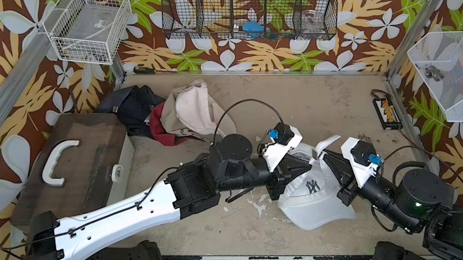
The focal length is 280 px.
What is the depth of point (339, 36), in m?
1.12
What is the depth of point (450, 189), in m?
0.42
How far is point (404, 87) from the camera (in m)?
1.19
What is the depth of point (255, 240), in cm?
81.7
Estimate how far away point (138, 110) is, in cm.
102.6
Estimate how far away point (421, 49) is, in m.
1.07
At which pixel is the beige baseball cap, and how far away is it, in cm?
(170, 121), 93.2 cm
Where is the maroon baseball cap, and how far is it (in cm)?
(159, 133), 93.7 cm
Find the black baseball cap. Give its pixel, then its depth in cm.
(132, 104), 101.2 cm
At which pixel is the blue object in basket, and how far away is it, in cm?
(251, 26), 98.1 cm
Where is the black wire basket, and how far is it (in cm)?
(203, 7), 101.9 cm
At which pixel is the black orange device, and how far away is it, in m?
(391, 119), 1.065 m
